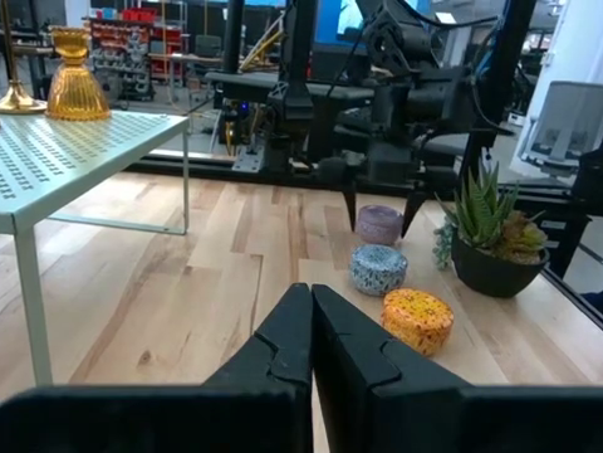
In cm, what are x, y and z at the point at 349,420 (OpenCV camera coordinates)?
(0.8, 3.3, 7.0)

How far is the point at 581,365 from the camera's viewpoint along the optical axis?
38.9 centimetres

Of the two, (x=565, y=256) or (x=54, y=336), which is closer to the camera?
(x=54, y=336)

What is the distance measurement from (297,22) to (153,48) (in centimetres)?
305.8

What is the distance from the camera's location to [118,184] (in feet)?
2.218

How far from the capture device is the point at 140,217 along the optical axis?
0.579 meters

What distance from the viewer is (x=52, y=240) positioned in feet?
1.630

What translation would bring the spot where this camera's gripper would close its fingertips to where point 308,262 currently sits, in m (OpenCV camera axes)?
(0.005, 0.025, 0.403)

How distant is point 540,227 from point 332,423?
846 millimetres

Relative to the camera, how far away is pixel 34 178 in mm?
254

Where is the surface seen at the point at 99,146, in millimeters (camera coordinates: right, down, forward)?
(-169, -67, 330)

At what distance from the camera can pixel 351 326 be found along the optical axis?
0.080m

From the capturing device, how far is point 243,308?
1.375ft

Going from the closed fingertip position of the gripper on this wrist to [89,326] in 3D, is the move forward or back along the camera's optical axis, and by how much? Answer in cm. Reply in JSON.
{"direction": "forward", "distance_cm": 25.8}

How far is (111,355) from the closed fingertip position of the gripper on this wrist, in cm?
29.9

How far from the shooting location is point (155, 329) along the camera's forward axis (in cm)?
37.6

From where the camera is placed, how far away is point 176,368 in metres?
0.336

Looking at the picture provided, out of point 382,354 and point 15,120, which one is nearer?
point 382,354

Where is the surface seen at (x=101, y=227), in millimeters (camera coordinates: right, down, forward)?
(-277, 1, 542)

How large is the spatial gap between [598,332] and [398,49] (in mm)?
381

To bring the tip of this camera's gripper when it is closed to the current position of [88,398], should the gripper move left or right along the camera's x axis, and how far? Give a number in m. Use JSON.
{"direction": "left", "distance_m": 0.021}

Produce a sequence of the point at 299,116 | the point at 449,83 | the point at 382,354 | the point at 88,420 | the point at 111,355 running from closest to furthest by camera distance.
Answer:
the point at 88,420, the point at 382,354, the point at 111,355, the point at 449,83, the point at 299,116

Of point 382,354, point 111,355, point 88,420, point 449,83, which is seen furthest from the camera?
point 449,83

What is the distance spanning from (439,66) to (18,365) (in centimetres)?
53.9

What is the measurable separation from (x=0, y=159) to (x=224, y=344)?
234 mm

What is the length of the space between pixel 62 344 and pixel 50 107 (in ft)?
0.856

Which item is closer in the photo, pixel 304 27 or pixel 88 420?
pixel 88 420
